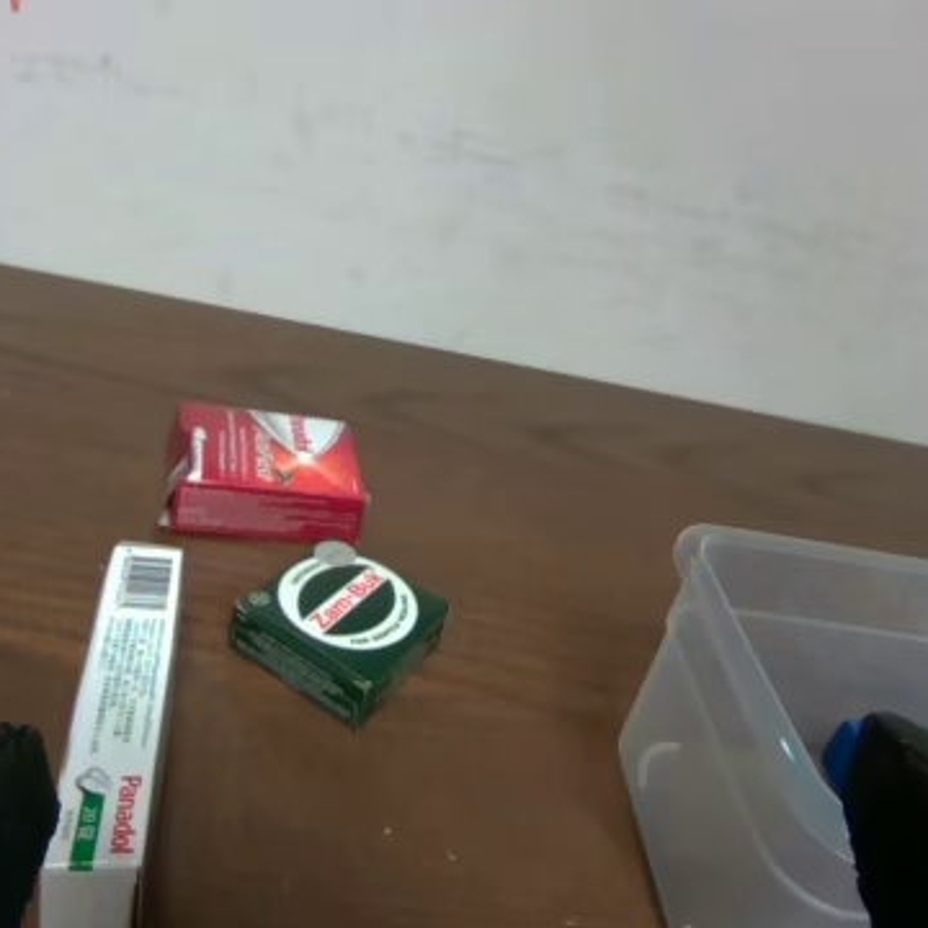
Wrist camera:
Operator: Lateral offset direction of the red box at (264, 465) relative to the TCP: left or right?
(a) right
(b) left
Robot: b
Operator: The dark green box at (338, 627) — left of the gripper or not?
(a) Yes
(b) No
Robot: a
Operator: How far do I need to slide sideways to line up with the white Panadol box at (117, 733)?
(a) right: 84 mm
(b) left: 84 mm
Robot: b
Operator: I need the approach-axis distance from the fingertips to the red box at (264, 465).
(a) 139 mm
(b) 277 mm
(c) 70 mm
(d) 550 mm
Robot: b
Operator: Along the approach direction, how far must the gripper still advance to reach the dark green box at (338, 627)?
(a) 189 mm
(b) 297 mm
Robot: a
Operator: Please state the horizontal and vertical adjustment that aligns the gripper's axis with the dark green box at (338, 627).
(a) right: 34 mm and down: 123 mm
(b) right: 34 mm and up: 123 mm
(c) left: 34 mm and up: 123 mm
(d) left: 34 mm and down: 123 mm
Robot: d
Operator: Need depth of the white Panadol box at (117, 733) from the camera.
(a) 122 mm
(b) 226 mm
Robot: b
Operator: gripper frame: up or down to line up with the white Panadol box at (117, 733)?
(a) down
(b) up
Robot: a
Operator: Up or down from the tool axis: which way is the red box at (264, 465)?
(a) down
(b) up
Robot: a
